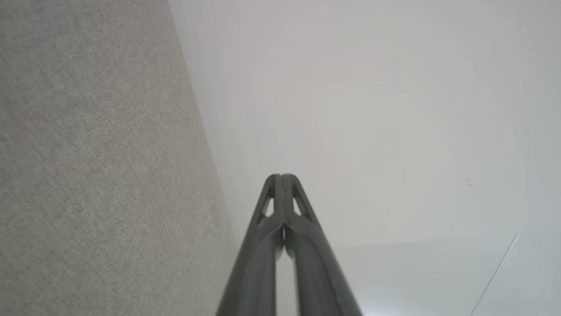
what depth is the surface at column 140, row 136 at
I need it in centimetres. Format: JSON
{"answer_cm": 23.2}

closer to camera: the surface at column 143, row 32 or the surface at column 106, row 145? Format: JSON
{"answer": "surface at column 106, row 145"}

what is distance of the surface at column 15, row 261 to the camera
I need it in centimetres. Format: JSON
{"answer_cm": 13.3}

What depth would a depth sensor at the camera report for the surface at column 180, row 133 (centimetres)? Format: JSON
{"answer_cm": 30.1}

